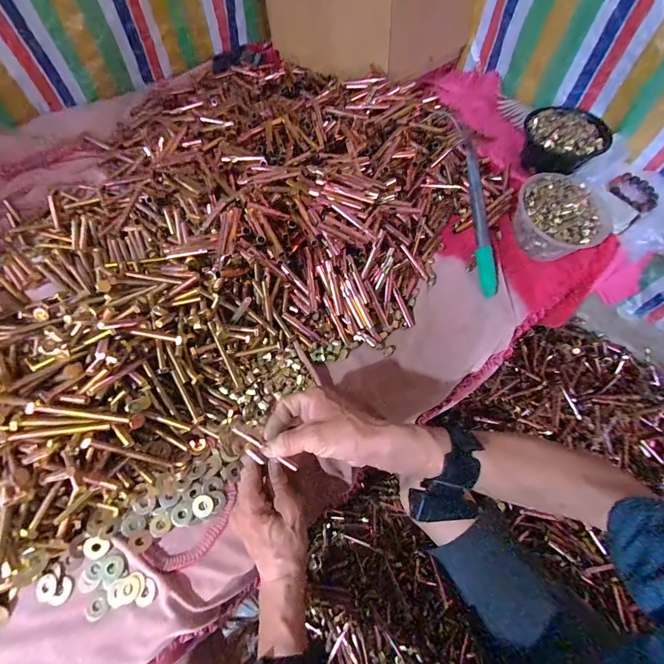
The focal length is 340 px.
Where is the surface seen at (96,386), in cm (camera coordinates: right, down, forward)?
(-27.6, 6.4, 40.1)

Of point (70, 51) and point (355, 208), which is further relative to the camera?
point (70, 51)

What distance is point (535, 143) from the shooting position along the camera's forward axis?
0.699m

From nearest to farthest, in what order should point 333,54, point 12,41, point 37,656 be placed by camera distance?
point 37,656
point 12,41
point 333,54

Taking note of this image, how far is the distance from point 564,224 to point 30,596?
2.920ft

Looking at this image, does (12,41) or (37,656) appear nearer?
(37,656)

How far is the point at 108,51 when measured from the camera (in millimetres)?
771

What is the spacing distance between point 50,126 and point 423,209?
0.797 meters

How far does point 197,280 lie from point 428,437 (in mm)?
366

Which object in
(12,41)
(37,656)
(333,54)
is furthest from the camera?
(333,54)

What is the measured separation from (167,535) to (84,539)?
0.089 meters

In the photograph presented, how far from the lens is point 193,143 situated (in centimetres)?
68.5

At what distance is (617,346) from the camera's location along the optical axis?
41.65 inches

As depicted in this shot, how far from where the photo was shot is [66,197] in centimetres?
63.3

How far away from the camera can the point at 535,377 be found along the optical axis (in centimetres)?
90.1

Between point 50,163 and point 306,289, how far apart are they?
610 millimetres

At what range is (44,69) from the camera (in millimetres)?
732

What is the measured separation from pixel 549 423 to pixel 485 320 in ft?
1.451

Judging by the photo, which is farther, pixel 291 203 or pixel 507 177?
pixel 507 177

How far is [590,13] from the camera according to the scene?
64.4 cm

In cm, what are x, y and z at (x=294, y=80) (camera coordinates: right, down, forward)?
(-9.6, -63.4, 86.2)

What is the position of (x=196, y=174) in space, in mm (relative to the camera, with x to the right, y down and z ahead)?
(-255, -296, 645)

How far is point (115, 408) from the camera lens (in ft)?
1.341
